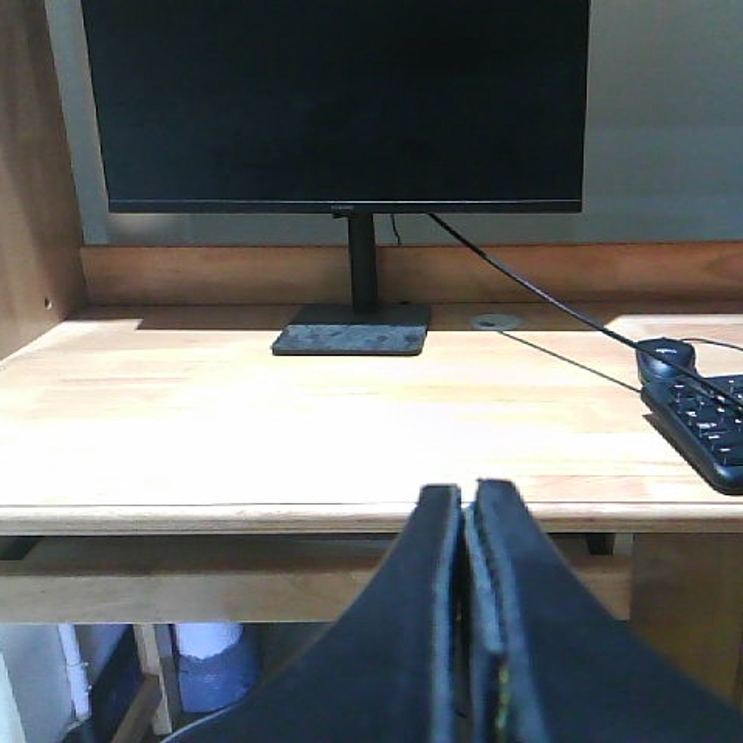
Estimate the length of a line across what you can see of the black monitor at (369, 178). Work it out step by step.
Actual size ≈ 53.1 cm
Edges: (104, 178), (582, 178)
Size in the image = 582 - 104 = 478 px
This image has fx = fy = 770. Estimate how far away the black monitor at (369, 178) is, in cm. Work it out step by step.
Depth = focal length * actual size / size in the image = 770 * 53.1 / 478 = 85.5 cm
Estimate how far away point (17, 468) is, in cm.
63.0
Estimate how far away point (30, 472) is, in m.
0.622
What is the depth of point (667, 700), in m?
0.063
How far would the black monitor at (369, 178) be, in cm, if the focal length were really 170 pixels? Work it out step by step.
Depth = focal length * actual size / size in the image = 170 * 53.1 / 478 = 18.9 cm
